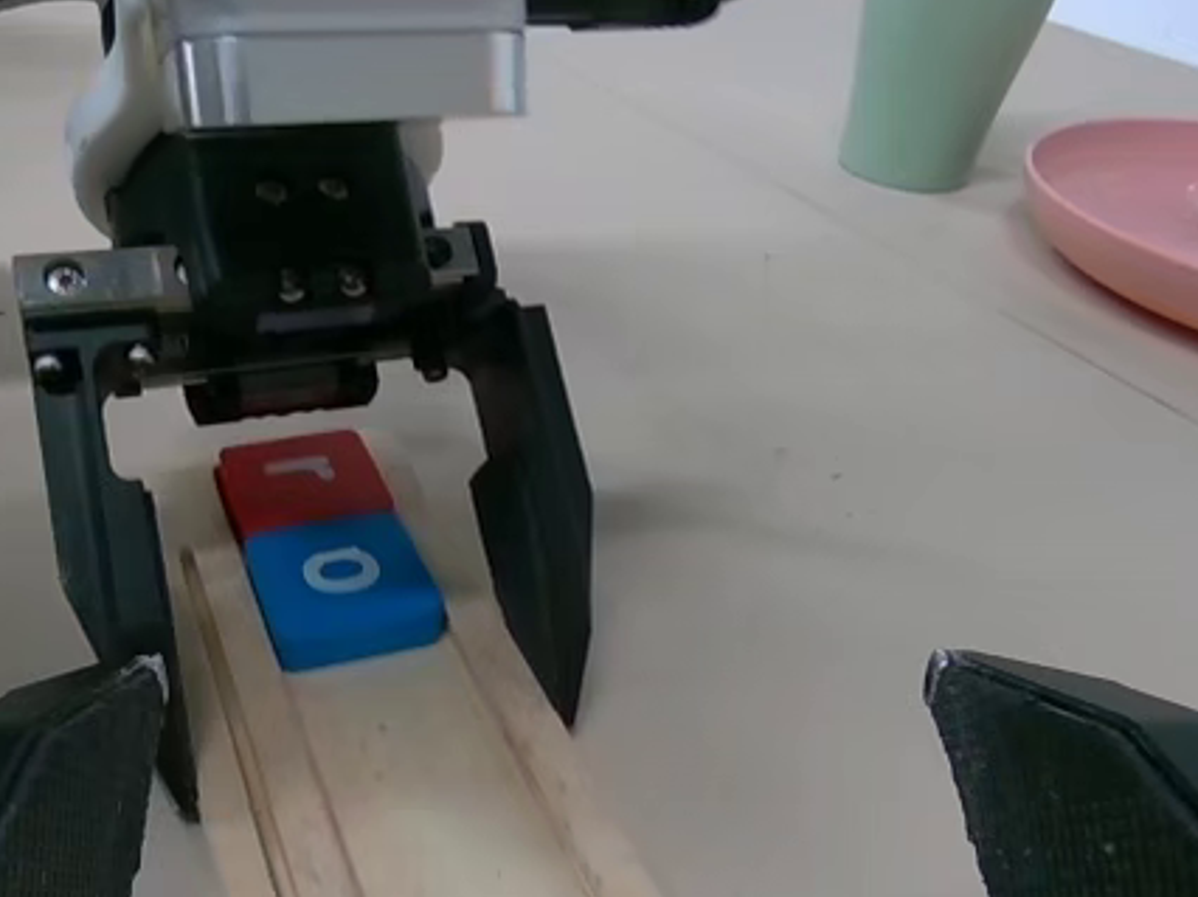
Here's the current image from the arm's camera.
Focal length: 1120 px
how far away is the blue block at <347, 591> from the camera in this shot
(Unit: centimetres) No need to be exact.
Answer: 20 cm
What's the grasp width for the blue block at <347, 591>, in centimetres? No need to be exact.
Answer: 3 cm
